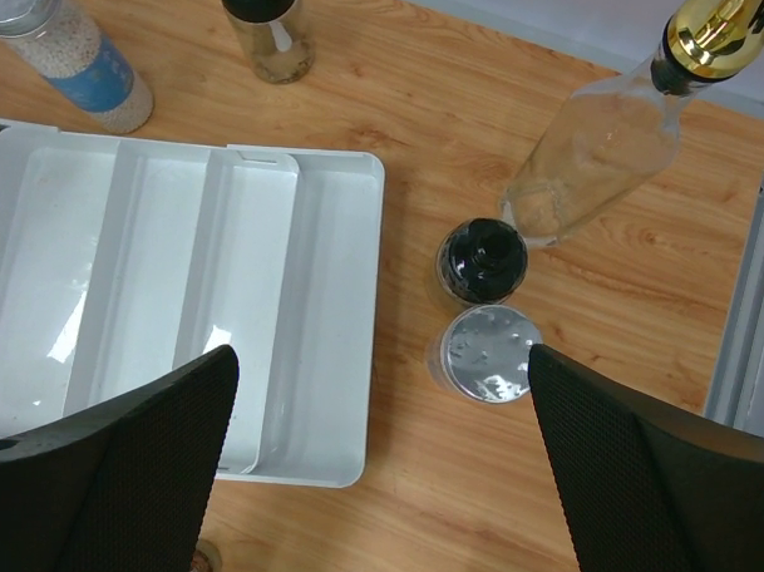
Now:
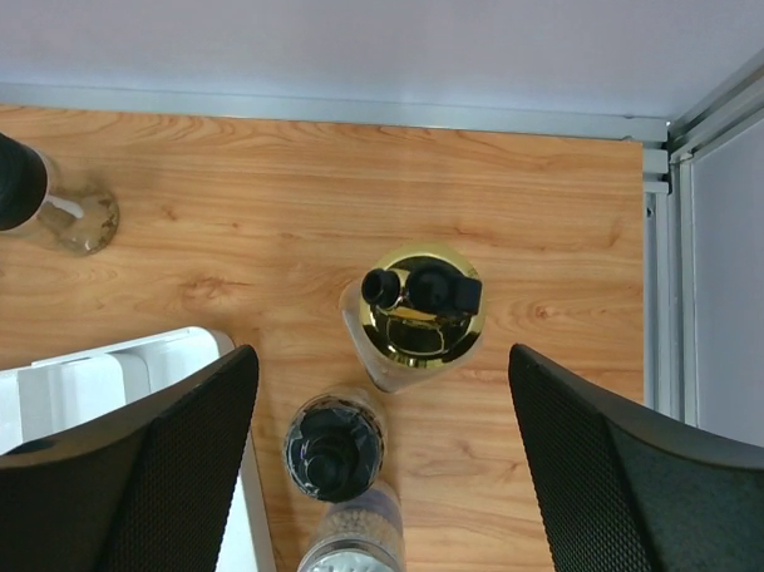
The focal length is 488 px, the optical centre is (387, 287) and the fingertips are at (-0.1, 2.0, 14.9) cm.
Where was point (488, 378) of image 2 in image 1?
[592, 278]
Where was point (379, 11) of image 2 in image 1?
out of view
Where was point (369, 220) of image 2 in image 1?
[523, 122]
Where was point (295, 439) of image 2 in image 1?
[463, 235]
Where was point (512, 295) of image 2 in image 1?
[629, 217]
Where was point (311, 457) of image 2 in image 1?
[481, 247]
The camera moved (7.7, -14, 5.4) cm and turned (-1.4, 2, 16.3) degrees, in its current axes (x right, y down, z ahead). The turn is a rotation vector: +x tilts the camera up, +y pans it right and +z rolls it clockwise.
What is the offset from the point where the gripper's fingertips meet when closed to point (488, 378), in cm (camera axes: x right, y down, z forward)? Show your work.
Same point in image 1: (592, 278)
Lens distortion: small
With the camera's turn undone = (592, 278) rotated by (1.4, -2, -16.3) degrees = (561, 212)
Parallax in y = 212 - 378 = -166 px
Pixels from centre = 212 - 287 = -75 px
Depth = (focal length * move down - pixels from centre * move ahead) / parallax = (488 * (-14) - (-75) * 5.4) / (-166) = (-6832 - (-405)) / (-166) = -6427 / (-166) = 38.7 cm
Right of the camera = (x - centre x) * depth / focal length = (488 - 387) * 38.7 / 488 = 8.0 cm
Down from the camera = (y - centre y) * depth / focal length = (378 - 287) * 38.7 / 488 = 7.2 cm
From the fingertips = (right, down, depth) - fingertips = (8.0, 7.2, 38.7) - (-0.1, 2.0, 14.9) = (8.1, 5.2, 23.8) cm
Is that point where the fingertips would close? no
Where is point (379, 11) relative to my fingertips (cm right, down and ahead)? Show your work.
Same point in image 1: out of view, so can't triangulate
Depth by eye ≈ 32.0 cm
Right of the camera ≈ -0.5 cm
Down from the camera ≈ -18.3 cm
From the fingertips = (right, down, depth) - fingertips = (-0.5, -18.3, 32.0) - (-0.1, 2.0, 14.9) = (-0.4, -20.3, 17.1) cm
Is that point where the fingertips would close? no
